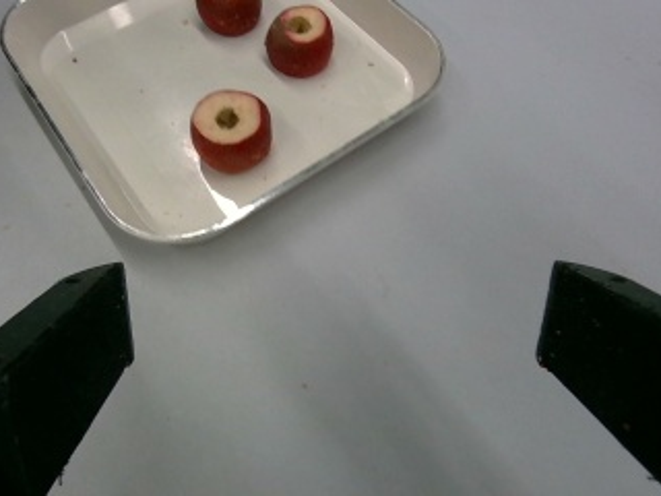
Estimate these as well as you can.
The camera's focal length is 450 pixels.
Operator: For a narrow frame that holds only half the photo, left or right, which half should go in so the part of the tray located at (118,63) is excluded?
Robot: right
Operator: Would turning the camera left reduce the error in centring the red cored fruit located at (230,122)?
Robot: yes
